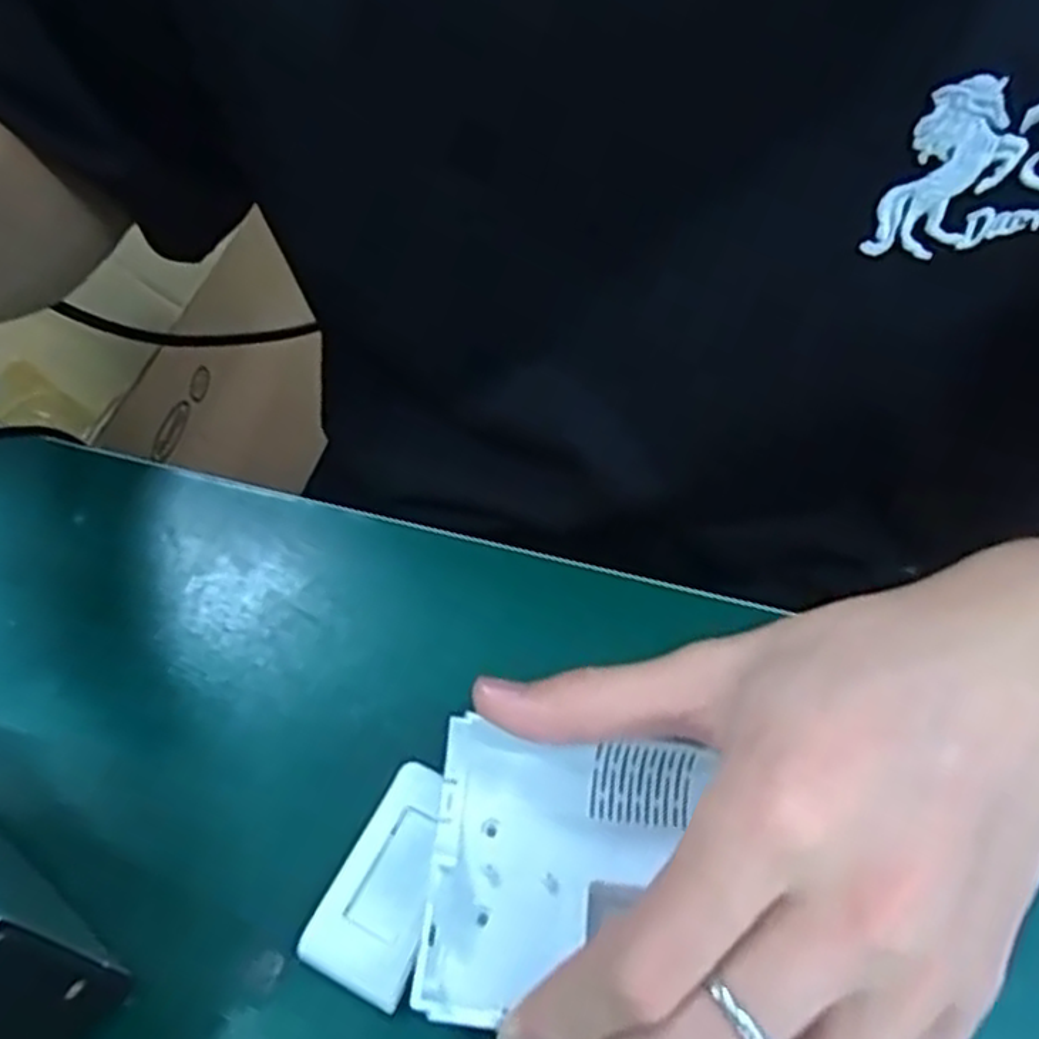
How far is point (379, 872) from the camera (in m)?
0.237
